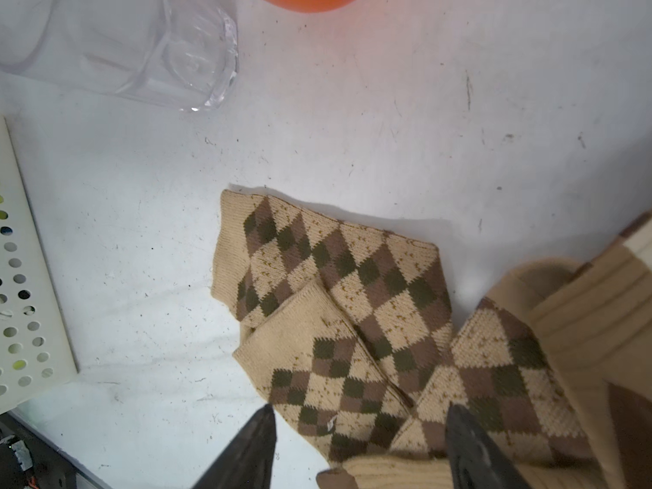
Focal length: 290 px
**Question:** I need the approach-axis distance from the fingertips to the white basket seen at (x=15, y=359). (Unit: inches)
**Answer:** I'd say 5.2 in.

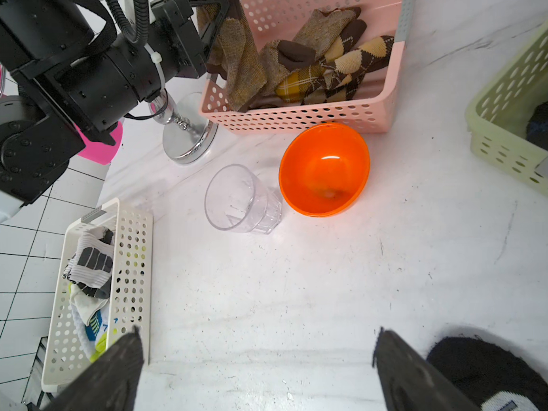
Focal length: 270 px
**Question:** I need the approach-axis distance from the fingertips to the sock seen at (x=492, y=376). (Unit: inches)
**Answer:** I'd say 3.0 in.

